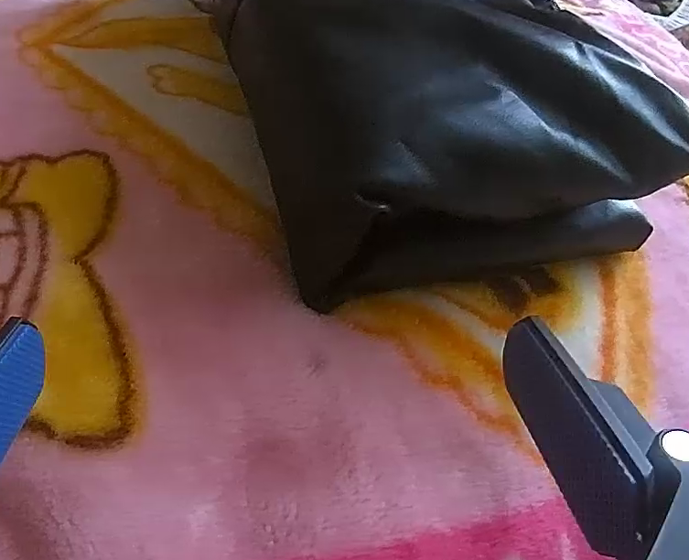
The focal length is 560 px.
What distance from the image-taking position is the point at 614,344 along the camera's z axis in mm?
260

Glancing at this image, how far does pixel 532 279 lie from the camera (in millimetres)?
270

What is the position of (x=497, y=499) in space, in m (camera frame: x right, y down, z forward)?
(0.059, 0.085, 0.200)

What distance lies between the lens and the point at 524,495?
20.3 cm

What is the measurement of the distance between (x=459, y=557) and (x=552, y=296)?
136 mm

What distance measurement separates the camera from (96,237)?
0.224 m

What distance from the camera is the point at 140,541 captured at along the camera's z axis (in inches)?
6.22

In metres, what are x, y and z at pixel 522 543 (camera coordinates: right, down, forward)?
(0.069, 0.102, 0.191)

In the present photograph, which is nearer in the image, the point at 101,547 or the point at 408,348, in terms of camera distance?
the point at 101,547

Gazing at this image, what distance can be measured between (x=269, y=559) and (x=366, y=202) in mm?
124

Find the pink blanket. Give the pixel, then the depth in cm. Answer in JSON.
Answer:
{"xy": [180, 467], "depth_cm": 17.5}

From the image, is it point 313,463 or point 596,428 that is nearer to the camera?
point 596,428

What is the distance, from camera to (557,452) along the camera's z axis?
96mm

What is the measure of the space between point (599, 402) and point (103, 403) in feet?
0.504

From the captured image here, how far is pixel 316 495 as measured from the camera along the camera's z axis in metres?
0.184

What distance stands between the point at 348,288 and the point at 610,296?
0.149m

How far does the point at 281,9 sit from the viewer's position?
0.792 feet

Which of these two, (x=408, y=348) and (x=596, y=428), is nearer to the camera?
(x=596, y=428)
